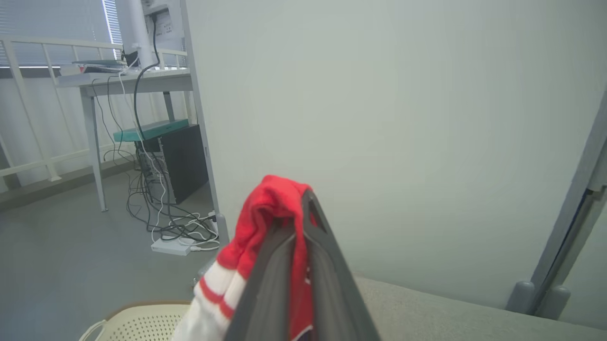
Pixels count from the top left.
i need the depth for the desk at <127, 80>
Answer in a sentence.
The camera is separated from the desk at <127, 80> by 82.6 centimeters.
Work out how far the spot at pixel <220, 210> is from the computer tower at <183, 159>. Reply in plain English.
Straight-line distance, the spot at pixel <220, 210> to the computer tower at <183, 159>: 74.7 centimeters.
Does the computer tower at <183, 159> sit beyond the 200 centimeters mark from the camera?
no
Checking: how far is the desk at <127, 80> from the white perforated basket at <142, 324>? Answer in a sentence.
In the real scene, the desk at <127, 80> and the white perforated basket at <142, 324> are separated by 81.0 centimeters, point to point.
Find the depth of the spot at pixel <220, 210>. Answer in a sentence.
From the look of it, the spot at pixel <220, 210> is 85.7 centimeters from the camera.
I need to know if the spot at pixel <543, 86> is closer than 100 centimeters to the camera.
yes
